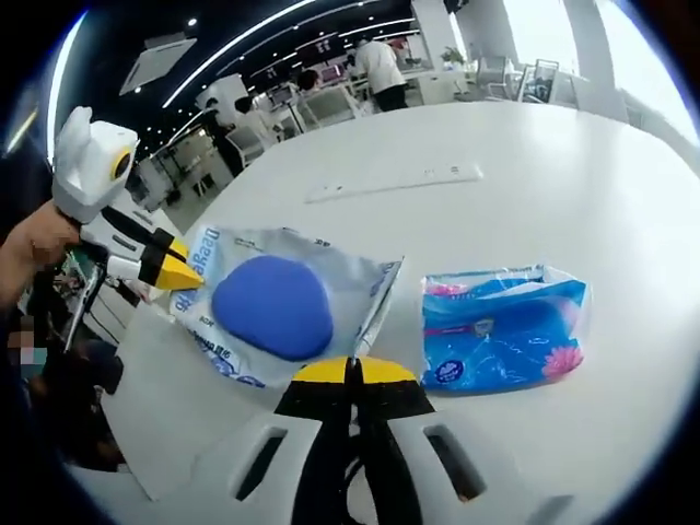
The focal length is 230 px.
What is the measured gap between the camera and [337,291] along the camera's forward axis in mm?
169

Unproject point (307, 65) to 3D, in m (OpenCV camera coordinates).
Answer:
(-0.591, -2.514, 2.188)

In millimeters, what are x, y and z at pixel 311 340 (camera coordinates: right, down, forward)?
(-28, 56, 147)

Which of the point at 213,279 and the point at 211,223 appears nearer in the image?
the point at 213,279

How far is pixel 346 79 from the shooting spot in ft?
7.28

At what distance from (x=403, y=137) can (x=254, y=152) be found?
260.4 centimetres

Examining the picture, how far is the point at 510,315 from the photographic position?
12.8 cm

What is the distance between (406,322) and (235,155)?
343.8 cm

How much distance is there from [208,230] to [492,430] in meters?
0.29

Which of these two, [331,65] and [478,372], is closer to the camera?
[478,372]

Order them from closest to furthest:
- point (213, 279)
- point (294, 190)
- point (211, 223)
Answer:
point (213, 279), point (294, 190), point (211, 223)

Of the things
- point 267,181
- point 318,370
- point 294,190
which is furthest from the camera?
point 267,181

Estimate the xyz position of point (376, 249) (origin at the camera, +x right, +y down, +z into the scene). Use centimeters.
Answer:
(2.6, -0.9, 25.9)

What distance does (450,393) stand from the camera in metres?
0.13

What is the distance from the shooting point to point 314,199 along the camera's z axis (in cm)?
39.1

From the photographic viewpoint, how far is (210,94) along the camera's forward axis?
125.91 inches

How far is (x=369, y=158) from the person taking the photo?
0.45 metres

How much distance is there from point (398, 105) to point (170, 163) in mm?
4975

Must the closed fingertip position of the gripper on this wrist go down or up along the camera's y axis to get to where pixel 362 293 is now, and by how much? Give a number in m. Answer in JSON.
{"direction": "up", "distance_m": 0.030}

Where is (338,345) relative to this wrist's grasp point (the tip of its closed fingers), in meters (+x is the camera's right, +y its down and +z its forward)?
(-0.021, 0.002, 0.018)

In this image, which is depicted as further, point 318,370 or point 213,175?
point 213,175

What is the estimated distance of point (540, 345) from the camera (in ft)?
0.38

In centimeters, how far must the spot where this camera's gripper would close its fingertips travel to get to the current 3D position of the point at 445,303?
5.5

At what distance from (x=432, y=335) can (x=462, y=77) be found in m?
3.02

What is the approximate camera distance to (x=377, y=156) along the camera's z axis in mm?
439

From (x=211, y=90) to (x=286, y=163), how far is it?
4.91 m

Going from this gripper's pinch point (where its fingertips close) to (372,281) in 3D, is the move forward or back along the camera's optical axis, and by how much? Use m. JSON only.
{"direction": "forward", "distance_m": 0.039}
